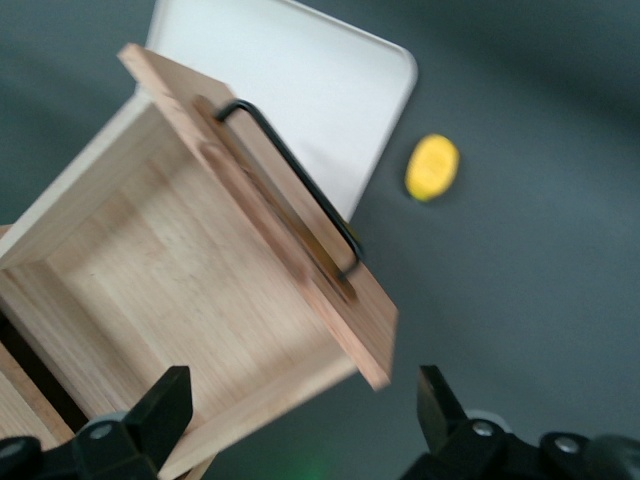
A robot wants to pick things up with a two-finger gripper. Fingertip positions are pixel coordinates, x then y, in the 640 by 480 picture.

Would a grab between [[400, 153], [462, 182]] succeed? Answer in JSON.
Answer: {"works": true}

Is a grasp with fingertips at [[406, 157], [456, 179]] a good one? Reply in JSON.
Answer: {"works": true}

